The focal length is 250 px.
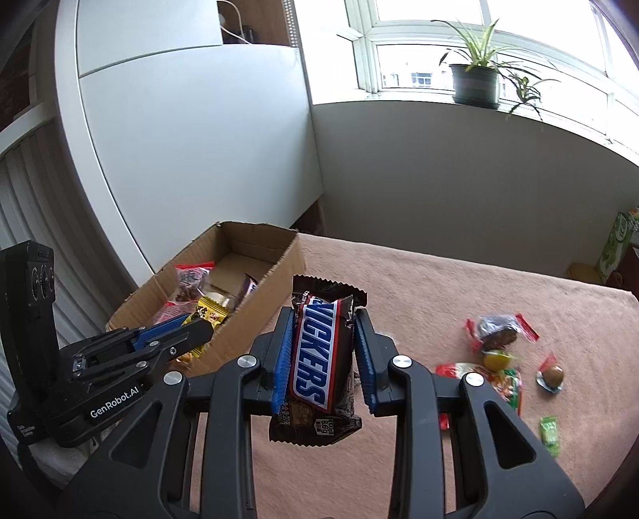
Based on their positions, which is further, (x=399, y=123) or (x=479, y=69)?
(x=399, y=123)

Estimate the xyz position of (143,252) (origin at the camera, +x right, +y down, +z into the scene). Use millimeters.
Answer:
(-284, -1, 322)

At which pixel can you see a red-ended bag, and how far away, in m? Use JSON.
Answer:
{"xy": [499, 331], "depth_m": 0.179}

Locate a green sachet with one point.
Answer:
(549, 433)

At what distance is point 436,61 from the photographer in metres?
0.916

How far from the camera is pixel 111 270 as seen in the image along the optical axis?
35.5 centimetres

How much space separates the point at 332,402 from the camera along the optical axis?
0.266ft

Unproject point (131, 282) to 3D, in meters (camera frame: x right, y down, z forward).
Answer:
(-0.300, 0.048, 0.303)

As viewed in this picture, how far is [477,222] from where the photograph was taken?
647mm

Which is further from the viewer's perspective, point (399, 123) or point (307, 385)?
point (399, 123)

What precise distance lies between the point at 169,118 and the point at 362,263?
39.2 centimetres

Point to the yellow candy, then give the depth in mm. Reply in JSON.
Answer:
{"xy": [212, 313], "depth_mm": 212}

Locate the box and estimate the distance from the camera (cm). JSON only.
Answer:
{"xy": [260, 304], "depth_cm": 25.2}

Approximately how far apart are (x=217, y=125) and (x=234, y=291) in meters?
0.325

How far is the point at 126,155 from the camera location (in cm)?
26.1

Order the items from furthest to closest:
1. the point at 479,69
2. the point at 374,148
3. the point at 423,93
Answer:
the point at 423,93, the point at 374,148, the point at 479,69

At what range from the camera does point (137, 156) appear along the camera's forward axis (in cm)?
27.9

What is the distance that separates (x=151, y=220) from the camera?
0.328m

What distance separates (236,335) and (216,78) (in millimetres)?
463

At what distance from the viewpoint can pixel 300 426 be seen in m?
0.077

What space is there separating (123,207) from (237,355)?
0.275m
